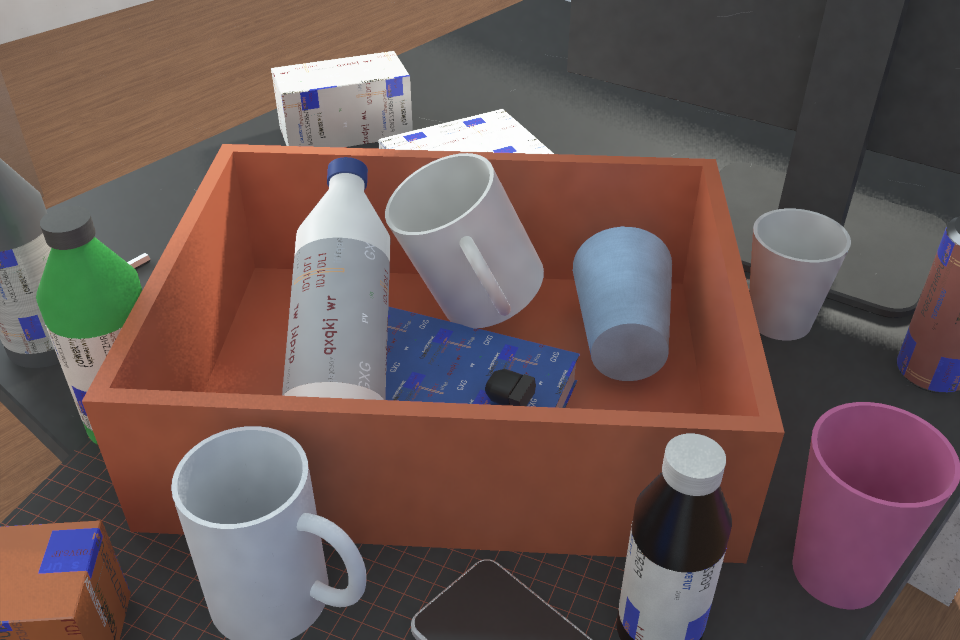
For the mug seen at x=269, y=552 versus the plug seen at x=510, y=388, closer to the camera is the mug.
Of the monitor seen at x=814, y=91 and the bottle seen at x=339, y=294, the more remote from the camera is the monitor.
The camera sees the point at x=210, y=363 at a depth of 0.735 m.
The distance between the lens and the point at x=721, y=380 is 0.647 m.
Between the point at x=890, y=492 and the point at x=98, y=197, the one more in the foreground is the point at x=890, y=492.
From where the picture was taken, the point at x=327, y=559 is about 0.609 m away.
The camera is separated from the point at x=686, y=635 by 0.533 m.
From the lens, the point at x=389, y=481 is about 0.577 m away.
